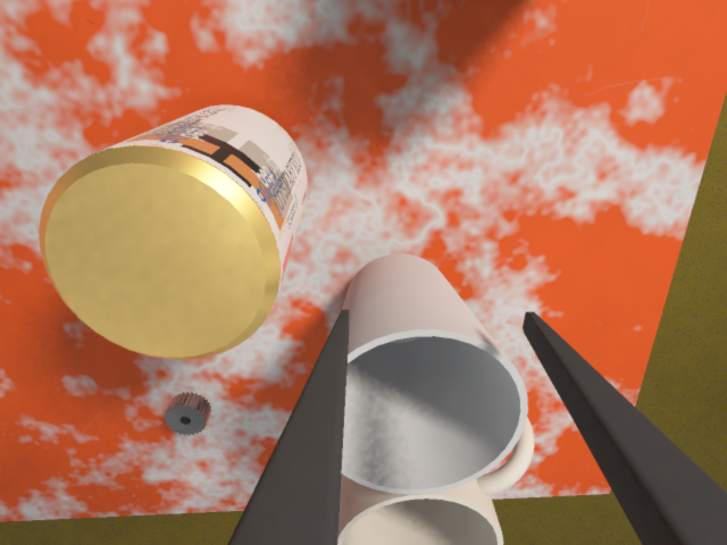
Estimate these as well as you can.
Q1. Say the depth of the can near column 177, row 232. Reply in plain English.
A1. Along the camera's viewing axis, the can near column 177, row 232 is 13.7 centimeters out.

Q2. Say the depth of pixel column 443, row 38. Reply in plain English.
A2. Along the camera's viewing axis, pixel column 443, row 38 is 21.4 centimeters out.

Q3. Say the depth of the cup near column 423, row 384. Reply in plain English.
A3. Along the camera's viewing axis, the cup near column 423, row 384 is 25.3 centimeters out.

Q4. Say the depth of the gear near column 187, row 413. Reply in plain English.
A4. Along the camera's viewing axis, the gear near column 187, row 413 is 29.4 centimeters out.

Q5. Say the depth of pixel column 159, row 210. Reply in plain English.
A5. Along the camera's viewing axis, pixel column 159, row 210 is 13.4 centimeters out.

Q6. Say the depth of pixel column 536, row 165. Reply in plain English.
A6. Along the camera's viewing axis, pixel column 536, row 165 is 24.1 centimeters out.

Q7. How much greater is the camera distance to pixel column 601, row 242 than to pixel column 84, row 105? Reply in plain English.
A7. How much farther pixel column 601, row 242 is than pixel column 84, row 105 from the camera: 3.8 centimeters.

Q8. How far back from the lens is pixel column 329, row 310? Reply in plain English.
A8. From where the picture was taken, pixel column 329, row 310 is about 27.7 centimeters away.

